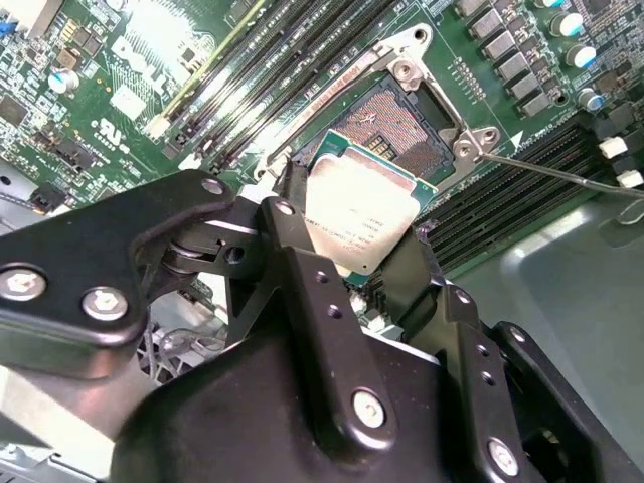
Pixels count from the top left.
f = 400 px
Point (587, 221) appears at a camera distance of 201 mm.
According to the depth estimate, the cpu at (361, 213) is 145 mm from the camera.
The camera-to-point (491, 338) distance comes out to 114 mm.
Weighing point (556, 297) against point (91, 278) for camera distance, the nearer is point (91, 278).
